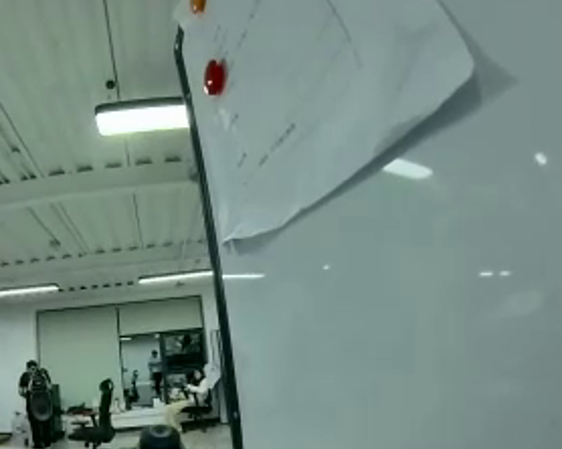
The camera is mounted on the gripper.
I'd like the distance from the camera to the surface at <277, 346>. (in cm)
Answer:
Depth: 18.5 cm.
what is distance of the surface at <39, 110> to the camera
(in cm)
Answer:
It's 155.7 cm away.
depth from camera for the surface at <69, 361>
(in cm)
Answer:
Approximately 300.4 cm.
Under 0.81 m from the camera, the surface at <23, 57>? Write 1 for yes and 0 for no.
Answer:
0
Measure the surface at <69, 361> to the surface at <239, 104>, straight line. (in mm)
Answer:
About 4230 mm.
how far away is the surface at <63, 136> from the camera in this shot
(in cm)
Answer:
The surface at <63, 136> sits about 182.8 cm away.
